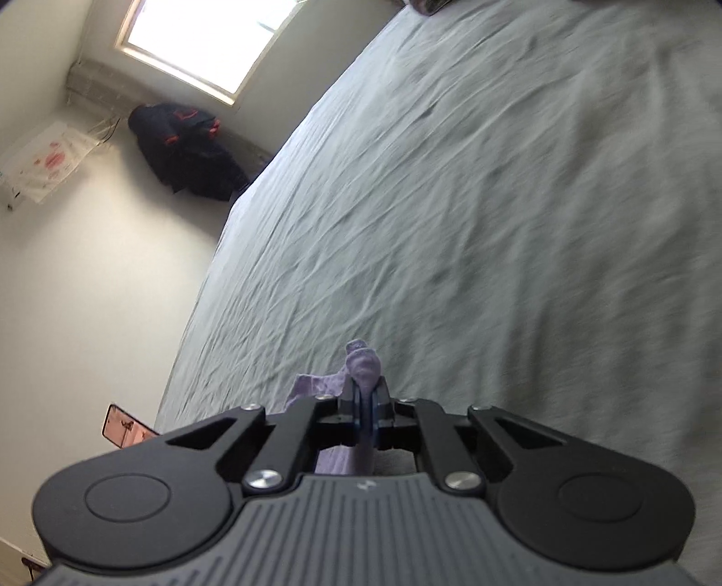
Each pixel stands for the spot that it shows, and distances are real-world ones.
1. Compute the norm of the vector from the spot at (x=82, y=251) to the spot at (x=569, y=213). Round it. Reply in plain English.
The distance separating the spot at (x=82, y=251) and the spot at (x=569, y=213) is roughly 252 cm.
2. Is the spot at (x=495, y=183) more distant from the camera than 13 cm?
yes
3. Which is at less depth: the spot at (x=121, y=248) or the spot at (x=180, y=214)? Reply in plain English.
Comparing the spot at (x=121, y=248) with the spot at (x=180, y=214), the nearer to the camera is the spot at (x=121, y=248).
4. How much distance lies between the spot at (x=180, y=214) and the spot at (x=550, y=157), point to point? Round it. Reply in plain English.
The straight-line distance between the spot at (x=180, y=214) and the spot at (x=550, y=157) is 271 cm.
